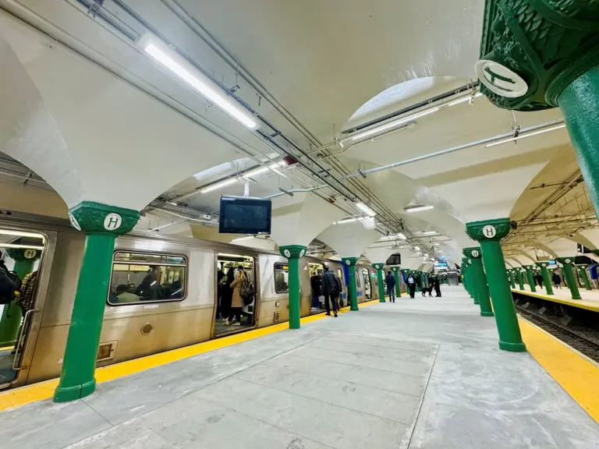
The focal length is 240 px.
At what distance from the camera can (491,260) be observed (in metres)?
4.01

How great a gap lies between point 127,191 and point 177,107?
1.33 m

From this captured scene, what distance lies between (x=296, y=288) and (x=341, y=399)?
161 inches

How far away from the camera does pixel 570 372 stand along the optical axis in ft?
9.06

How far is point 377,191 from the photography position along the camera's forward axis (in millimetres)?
7203

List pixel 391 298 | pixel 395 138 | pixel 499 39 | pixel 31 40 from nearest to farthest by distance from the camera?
pixel 499 39 → pixel 31 40 → pixel 395 138 → pixel 391 298

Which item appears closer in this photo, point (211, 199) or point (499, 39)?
point (499, 39)

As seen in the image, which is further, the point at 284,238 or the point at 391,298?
the point at 391,298

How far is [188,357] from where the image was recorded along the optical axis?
3.98m

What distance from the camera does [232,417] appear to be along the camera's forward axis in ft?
7.12

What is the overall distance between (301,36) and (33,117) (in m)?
3.07

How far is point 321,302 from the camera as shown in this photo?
34.7 feet

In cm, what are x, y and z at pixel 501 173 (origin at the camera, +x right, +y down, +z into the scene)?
(358, -90, 424)

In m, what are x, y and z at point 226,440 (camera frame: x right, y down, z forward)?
(-0.57, 1.68, 1.87)

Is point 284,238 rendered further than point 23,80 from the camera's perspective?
Yes

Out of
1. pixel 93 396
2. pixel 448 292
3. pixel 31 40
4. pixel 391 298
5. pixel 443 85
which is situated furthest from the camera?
pixel 448 292

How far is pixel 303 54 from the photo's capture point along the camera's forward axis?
8.69ft

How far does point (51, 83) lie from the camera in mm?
2459

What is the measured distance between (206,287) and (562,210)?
42.8 ft

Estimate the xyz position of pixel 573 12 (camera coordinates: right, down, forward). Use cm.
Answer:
(87, -68, 76)

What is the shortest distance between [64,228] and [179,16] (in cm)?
330

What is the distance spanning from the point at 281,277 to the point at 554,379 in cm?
575

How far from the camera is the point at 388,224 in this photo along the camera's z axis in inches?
383
